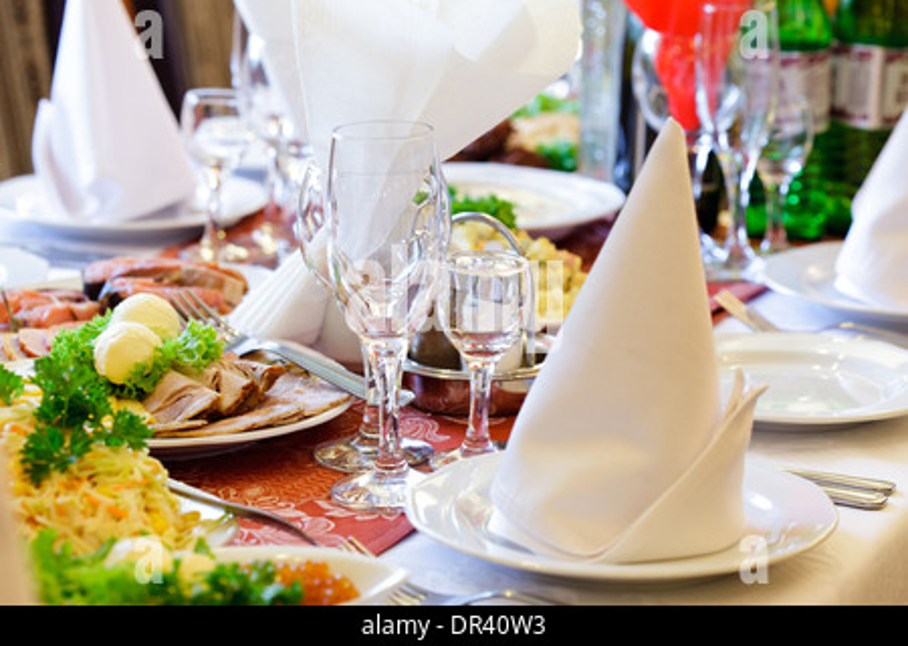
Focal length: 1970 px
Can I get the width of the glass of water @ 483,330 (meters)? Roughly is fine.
~0.04 m

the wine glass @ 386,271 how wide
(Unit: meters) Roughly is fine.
~0.06 m

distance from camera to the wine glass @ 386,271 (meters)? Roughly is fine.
~1.01 m

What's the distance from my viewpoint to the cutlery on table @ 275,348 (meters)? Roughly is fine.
~1.17 m

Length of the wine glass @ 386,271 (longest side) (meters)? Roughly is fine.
~0.20 m

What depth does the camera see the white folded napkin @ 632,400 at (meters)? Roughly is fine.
~0.91 m

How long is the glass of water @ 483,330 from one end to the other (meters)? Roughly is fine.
~0.11 m

